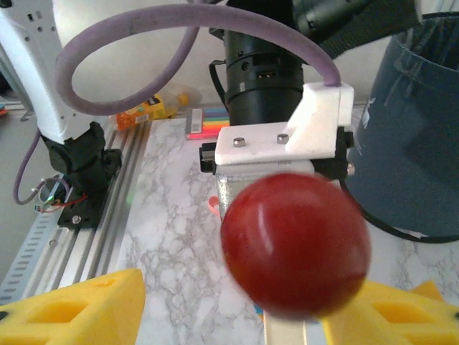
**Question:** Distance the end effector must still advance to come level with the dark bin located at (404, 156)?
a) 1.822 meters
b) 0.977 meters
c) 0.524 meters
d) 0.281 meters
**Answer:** d)

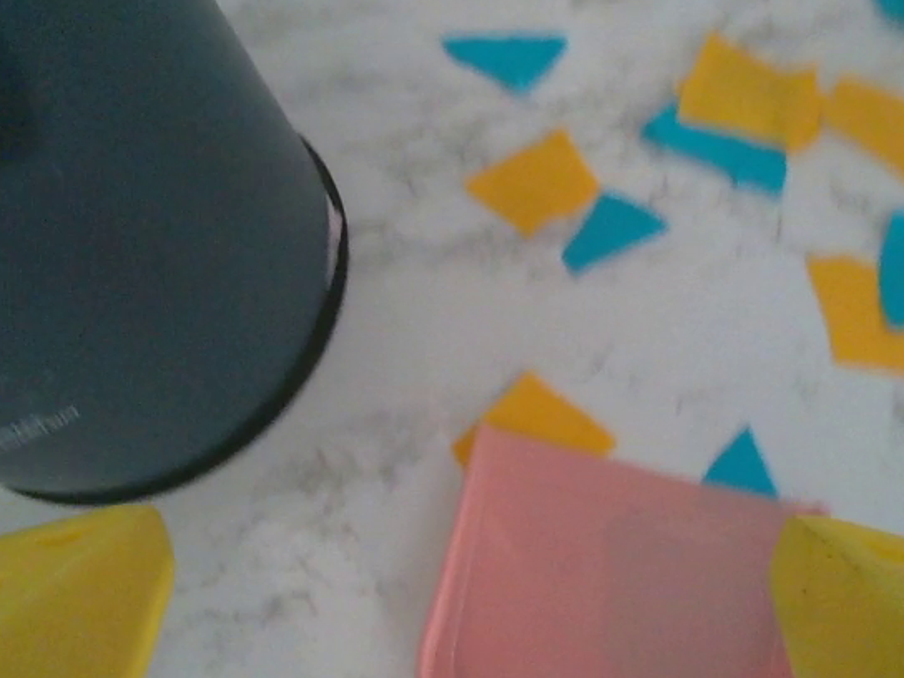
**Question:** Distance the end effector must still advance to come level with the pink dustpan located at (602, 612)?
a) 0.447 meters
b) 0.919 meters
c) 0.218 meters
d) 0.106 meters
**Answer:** d)

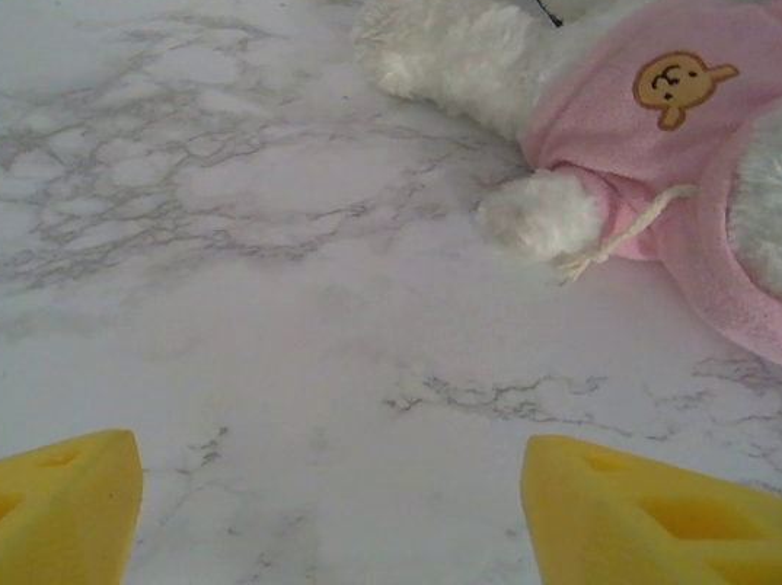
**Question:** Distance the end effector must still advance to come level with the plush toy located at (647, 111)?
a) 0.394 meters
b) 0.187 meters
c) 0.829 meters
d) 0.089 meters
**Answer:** b)

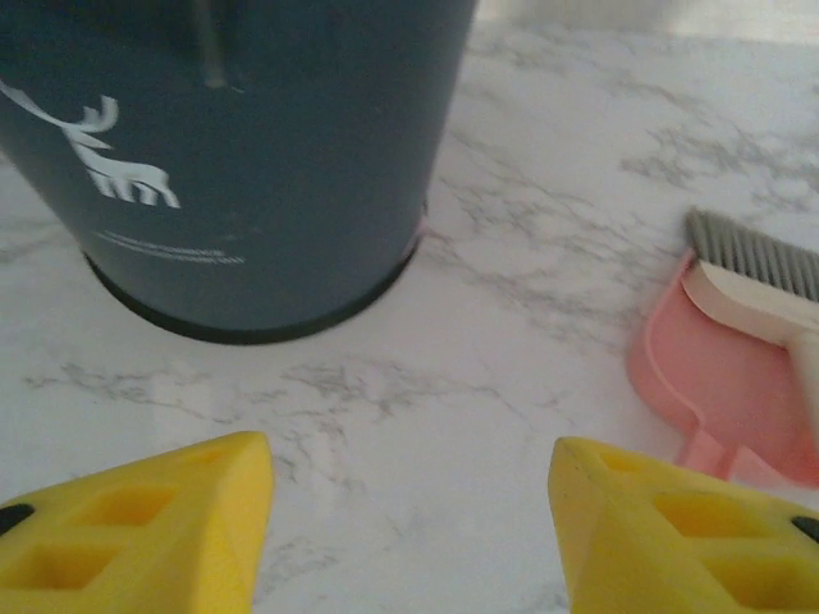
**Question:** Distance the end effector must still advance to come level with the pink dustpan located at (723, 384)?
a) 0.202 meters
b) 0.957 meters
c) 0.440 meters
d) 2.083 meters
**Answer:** a)

